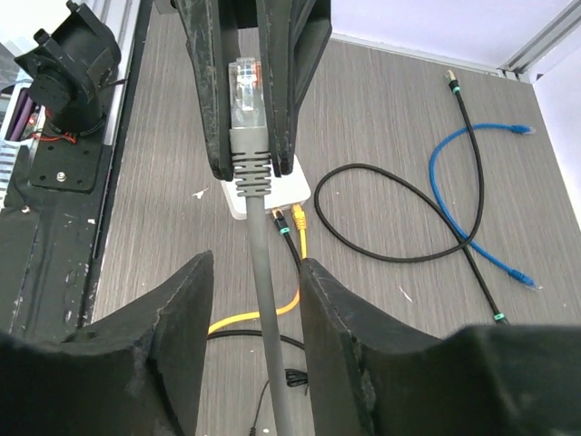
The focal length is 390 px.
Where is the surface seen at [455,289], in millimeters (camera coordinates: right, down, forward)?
(220, 96, 544)

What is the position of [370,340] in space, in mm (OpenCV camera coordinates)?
(14, 22, 71)

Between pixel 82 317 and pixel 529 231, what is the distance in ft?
2.080

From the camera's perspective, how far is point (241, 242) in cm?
47.8

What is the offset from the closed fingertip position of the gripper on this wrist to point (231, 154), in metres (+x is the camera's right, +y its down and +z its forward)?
(-0.005, -0.038, -0.021)

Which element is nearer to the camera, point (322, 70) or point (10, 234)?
point (10, 234)

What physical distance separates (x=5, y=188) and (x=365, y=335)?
0.480m

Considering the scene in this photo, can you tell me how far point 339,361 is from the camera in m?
0.069

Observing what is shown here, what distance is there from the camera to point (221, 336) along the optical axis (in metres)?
0.426

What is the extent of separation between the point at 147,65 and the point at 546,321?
66.0 centimetres

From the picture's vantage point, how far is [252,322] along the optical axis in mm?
444

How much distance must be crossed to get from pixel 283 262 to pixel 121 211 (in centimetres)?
20.4

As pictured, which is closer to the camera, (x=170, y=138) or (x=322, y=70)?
(x=170, y=138)

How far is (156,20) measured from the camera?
0.576 m

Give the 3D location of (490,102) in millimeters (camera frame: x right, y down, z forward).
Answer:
(353, -205, 722)

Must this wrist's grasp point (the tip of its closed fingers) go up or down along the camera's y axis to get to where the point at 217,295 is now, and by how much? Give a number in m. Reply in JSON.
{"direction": "down", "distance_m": 0.071}

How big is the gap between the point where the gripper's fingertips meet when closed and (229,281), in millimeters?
317

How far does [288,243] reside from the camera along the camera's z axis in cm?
48.3

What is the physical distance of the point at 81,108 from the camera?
41.7 centimetres

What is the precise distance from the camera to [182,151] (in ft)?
1.649

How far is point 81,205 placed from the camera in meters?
0.435

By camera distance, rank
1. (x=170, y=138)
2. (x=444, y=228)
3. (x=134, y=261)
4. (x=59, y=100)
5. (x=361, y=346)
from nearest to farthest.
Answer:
(x=361, y=346) < (x=59, y=100) < (x=134, y=261) < (x=170, y=138) < (x=444, y=228)

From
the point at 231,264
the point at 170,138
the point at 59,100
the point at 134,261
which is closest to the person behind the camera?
the point at 59,100

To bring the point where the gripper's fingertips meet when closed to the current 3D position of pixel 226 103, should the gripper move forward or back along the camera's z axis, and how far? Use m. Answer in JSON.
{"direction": "back", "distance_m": 0.027}

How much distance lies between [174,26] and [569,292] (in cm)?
70.6

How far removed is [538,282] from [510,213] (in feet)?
0.362
